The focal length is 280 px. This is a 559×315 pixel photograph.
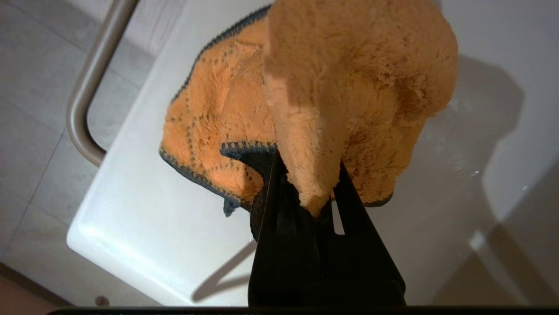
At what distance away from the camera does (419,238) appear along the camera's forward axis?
0.188 m

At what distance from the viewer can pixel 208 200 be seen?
178 mm

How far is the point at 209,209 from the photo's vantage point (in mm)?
180

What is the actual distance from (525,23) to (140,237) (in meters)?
0.266

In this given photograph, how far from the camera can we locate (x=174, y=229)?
7.17 inches

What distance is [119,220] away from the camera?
0.184 metres

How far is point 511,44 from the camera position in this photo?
0.534 ft

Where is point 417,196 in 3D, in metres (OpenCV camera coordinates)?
(0.090, 0.023, 0.186)

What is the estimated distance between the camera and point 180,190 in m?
0.179

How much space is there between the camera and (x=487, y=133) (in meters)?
0.173

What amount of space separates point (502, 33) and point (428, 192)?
0.332ft

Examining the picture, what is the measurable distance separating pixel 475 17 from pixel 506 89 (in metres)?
0.046

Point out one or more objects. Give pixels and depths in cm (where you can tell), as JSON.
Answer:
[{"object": "towel", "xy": [349, 87]}, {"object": "counter", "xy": [131, 197], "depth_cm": 18.0}]

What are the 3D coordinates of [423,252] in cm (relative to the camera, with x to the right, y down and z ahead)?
(9.6, 6.1, 18.9)

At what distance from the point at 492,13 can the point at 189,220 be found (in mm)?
218
